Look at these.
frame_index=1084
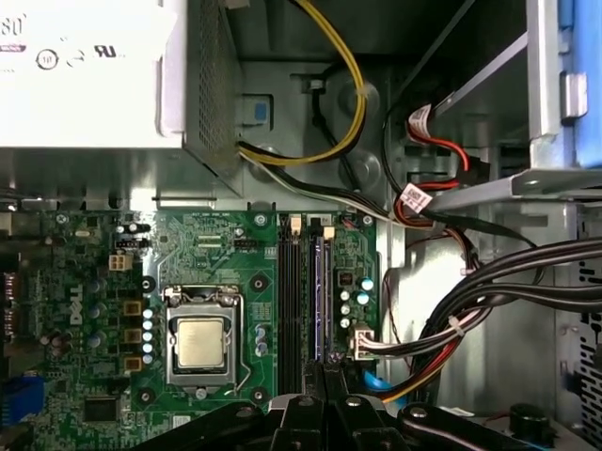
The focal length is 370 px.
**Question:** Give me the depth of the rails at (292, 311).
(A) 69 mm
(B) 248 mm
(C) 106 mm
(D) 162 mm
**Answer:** (B)

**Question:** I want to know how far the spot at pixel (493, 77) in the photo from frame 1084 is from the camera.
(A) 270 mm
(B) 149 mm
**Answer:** (B)

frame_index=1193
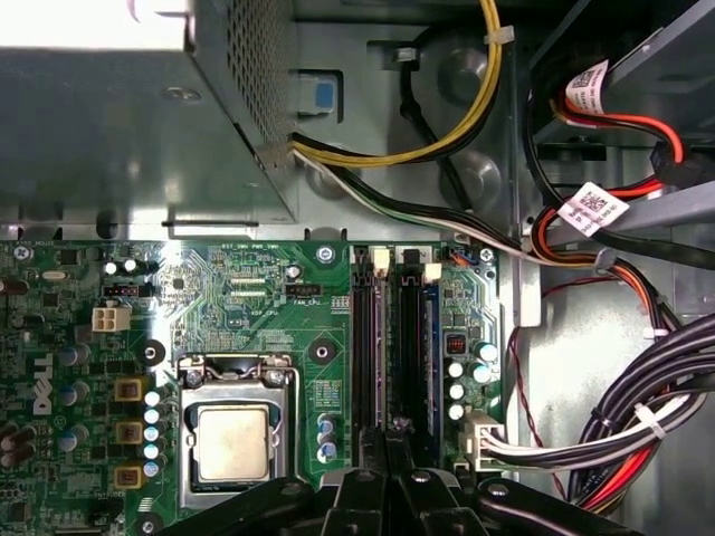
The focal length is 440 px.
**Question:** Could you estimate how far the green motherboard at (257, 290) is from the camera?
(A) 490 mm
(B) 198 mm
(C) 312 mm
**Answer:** (B)

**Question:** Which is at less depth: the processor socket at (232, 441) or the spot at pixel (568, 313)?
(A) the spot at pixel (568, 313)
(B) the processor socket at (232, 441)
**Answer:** (B)

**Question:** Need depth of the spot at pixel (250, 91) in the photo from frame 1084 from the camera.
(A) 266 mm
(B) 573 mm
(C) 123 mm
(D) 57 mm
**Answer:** (A)

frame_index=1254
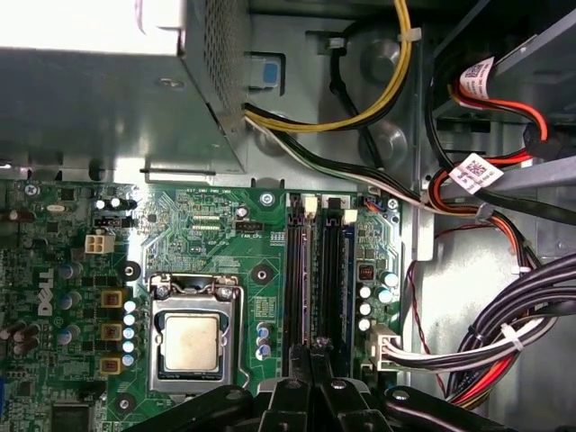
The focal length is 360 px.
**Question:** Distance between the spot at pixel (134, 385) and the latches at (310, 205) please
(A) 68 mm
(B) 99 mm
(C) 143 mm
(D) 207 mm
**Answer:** (C)

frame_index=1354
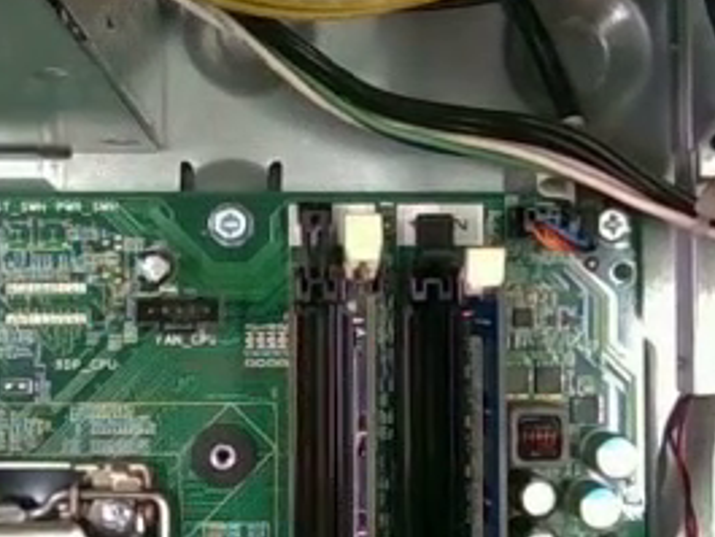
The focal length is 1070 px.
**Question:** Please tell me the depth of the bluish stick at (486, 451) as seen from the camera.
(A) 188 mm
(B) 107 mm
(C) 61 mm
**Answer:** (A)

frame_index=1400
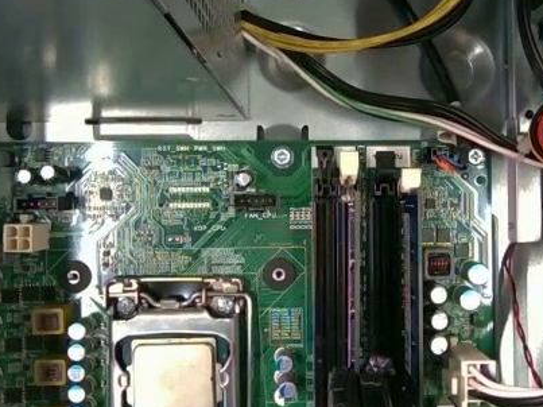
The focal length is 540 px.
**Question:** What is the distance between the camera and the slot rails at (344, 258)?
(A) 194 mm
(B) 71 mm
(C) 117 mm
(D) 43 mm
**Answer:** (A)

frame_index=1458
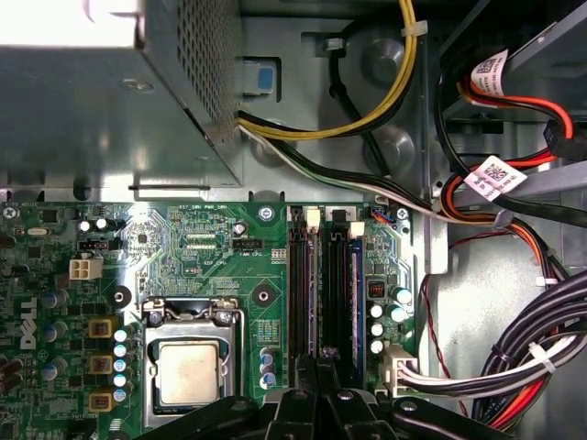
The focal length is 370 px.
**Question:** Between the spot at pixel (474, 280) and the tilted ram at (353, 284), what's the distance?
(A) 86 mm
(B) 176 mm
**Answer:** (A)

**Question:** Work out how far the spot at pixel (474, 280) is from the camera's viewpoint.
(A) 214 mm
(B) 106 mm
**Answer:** (A)

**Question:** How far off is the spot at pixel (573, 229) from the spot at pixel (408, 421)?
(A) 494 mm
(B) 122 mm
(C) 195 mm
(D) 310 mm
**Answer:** (B)

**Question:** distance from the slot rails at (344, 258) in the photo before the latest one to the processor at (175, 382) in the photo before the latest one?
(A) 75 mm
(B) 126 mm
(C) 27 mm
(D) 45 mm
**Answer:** (A)

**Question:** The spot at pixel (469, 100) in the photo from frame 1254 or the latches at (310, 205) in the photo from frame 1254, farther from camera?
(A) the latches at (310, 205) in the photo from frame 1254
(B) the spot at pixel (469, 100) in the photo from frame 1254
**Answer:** (A)

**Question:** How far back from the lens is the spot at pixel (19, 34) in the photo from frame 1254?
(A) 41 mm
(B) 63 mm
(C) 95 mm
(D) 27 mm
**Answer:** (B)

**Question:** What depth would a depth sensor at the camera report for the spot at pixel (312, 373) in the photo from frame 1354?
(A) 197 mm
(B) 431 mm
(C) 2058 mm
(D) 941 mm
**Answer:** (A)

